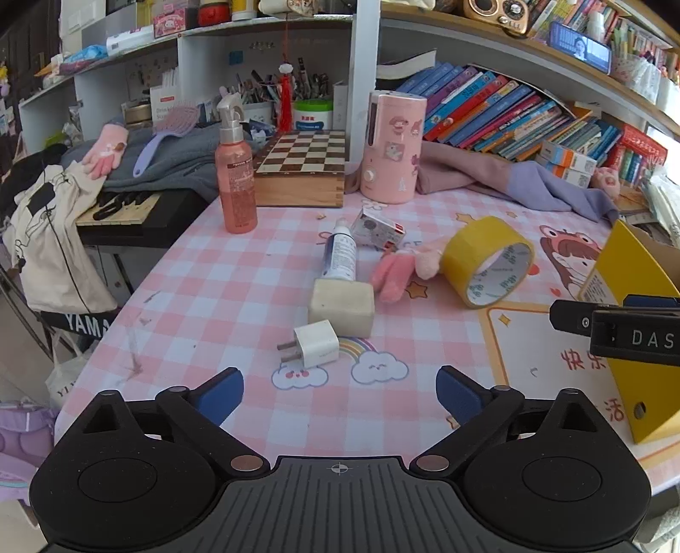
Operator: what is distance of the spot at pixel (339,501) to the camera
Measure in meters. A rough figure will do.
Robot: approximately 0.05m
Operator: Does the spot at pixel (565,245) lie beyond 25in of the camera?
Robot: no
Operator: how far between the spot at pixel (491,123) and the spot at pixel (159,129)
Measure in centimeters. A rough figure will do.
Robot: approximately 69cm
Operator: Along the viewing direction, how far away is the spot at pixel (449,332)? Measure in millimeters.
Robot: approximately 274mm
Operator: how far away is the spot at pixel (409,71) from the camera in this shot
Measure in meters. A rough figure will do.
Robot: approximately 0.49m
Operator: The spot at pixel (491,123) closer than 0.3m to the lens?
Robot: no
